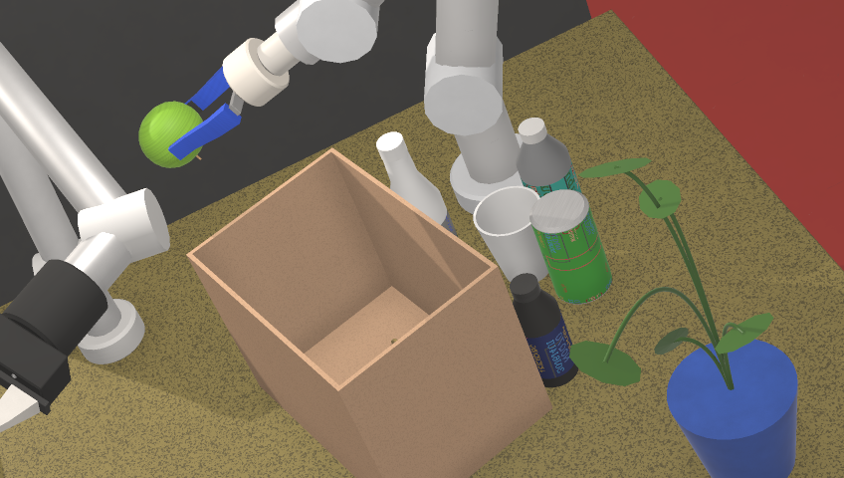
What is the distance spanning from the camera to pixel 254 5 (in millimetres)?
2256

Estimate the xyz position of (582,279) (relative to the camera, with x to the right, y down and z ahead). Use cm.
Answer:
(17.6, 4.4, 187.1)

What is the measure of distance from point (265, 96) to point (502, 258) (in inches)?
13.13

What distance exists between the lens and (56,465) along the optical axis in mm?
1972

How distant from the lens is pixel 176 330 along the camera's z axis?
207.5 cm

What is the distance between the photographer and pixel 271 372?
72.67 inches

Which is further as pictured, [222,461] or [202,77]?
[202,77]

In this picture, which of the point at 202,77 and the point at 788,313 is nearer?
the point at 788,313

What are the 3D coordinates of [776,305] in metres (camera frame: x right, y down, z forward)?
(0.377, 0.070, 1.816)

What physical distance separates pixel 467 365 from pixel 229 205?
61.8 cm

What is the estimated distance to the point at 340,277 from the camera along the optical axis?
195.8 cm

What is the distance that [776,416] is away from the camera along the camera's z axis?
157.1 cm

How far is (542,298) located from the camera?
176.3cm

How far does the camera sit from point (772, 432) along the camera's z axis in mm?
1576

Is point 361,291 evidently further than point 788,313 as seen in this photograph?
Yes

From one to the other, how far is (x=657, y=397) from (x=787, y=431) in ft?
0.664

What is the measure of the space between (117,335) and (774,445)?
832mm
